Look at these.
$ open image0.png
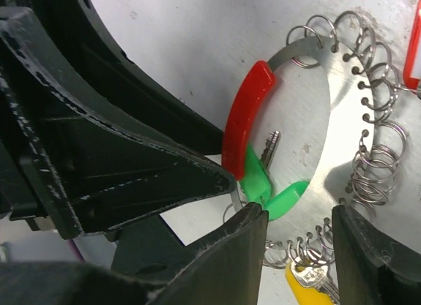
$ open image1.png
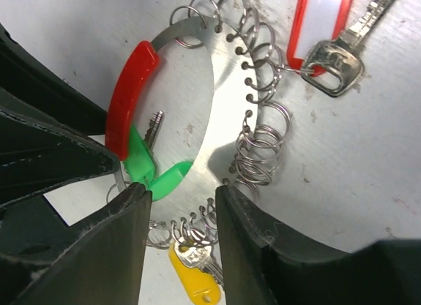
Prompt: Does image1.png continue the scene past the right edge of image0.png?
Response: yes

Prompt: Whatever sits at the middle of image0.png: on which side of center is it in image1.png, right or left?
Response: left

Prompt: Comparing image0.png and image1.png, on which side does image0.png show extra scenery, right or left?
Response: left

